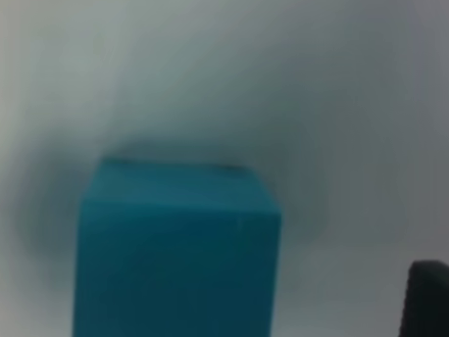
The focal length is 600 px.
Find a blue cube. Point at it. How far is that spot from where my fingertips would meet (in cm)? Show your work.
Where the fingertips would meet: at (170, 297), depth ≈ 12.0 cm
Blue cube: at (174, 276), depth ≈ 11.5 cm
Forward = object depth − fingertip depth = 11.5 − 12.0 = -0.5 cm
Right of the fingertips ≈ 0.1 cm
Down from the fingertips ≈ -0.5 cm
Distance = √(forward² + right² + down²) = √((-0.5)² + 0.1² + (-0.5)²) = 0.7 cm
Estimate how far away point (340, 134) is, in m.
0.153
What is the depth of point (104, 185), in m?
0.125
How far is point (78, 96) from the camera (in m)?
0.149
